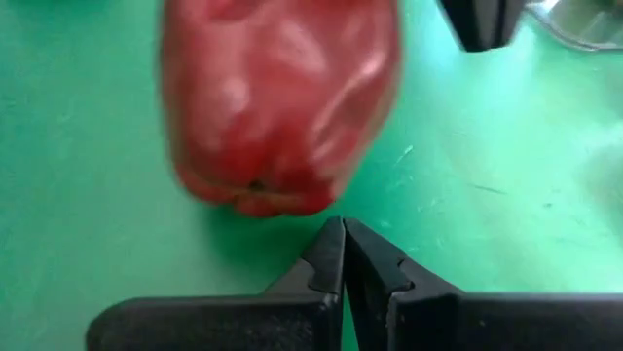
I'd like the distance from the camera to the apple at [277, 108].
It's about 73 millimetres away.
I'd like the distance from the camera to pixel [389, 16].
It's about 91 millimetres away.
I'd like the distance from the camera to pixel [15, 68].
It's about 138 millimetres away.
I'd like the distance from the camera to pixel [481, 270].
It's about 115 millimetres away.
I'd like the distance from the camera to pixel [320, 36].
It's about 80 millimetres away.
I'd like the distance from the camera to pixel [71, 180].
It's about 112 millimetres away.
